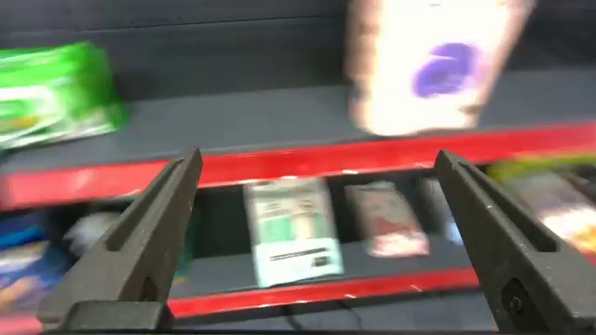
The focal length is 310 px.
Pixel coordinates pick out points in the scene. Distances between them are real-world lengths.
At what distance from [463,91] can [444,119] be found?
3.8 cm

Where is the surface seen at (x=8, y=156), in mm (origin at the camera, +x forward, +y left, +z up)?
(367, 353, 20)

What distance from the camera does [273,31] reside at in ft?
1.781

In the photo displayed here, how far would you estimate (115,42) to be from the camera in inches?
21.17

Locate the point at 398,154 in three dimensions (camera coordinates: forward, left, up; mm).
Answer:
(386, -124, 23)

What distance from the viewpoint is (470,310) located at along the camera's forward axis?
102.2 centimetres

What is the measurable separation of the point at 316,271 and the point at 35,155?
1.652ft

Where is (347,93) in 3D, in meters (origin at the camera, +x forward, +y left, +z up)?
(0.456, -0.072, 0.119)

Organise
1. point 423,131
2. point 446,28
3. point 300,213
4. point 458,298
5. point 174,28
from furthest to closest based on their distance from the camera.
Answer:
point 458,298
point 300,213
point 174,28
point 423,131
point 446,28

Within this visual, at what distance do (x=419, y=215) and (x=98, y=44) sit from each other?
2.579 ft

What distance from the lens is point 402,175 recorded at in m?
0.848

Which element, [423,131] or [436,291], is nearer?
[423,131]

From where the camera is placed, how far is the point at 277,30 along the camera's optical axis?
54.2 centimetres

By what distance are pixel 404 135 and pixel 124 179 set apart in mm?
344

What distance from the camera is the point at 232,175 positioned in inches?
14.78

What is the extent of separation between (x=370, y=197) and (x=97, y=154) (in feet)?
1.949

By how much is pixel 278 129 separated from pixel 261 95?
9.0 cm

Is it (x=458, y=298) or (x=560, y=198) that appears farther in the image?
(x=458, y=298)

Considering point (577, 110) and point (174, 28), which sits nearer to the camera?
point (577, 110)

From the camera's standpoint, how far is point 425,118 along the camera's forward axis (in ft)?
1.190

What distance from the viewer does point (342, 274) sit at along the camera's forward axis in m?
0.659

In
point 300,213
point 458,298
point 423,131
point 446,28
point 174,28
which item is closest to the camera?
point 446,28

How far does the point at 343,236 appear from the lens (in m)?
0.738
